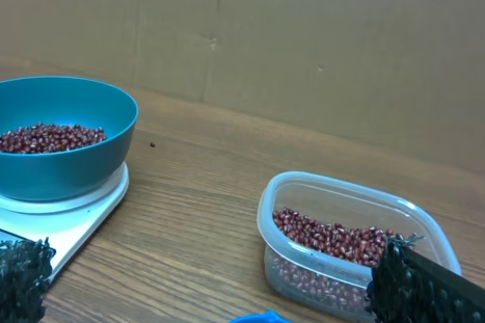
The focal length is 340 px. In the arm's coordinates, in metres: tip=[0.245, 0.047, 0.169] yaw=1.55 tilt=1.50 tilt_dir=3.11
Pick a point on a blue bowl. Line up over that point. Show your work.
Blue bowl: at (7, 105)
Going straight down, the gripper lands: below the image
Offset right in the image ~ -0.212 m
Offset up in the image ~ 0.262 m
Image right, in the arm's axes = (cos(yaw), sin(yaw)) = (cos(1.55), sin(1.55)) = (0.021, 1.000)
Image up, in the arm's axes = (-sin(yaw), cos(yaw)) = (-1.000, 0.021)
Move = offset right * image right + offset up * image up = -0.212 * (0.021, 1.000) + 0.262 * (-1.000, 0.021) = (-0.266, -0.206) m
New position = tip + move = (0.245, 0.047) + (-0.266, -0.206) = (-0.021, -0.159) m
Length of the move = sqrt((-0.266)**2 + (-0.206)**2) = 0.336 m
Lined up before moving (within 0.02 m)? 0.336 >= 0.02, so no
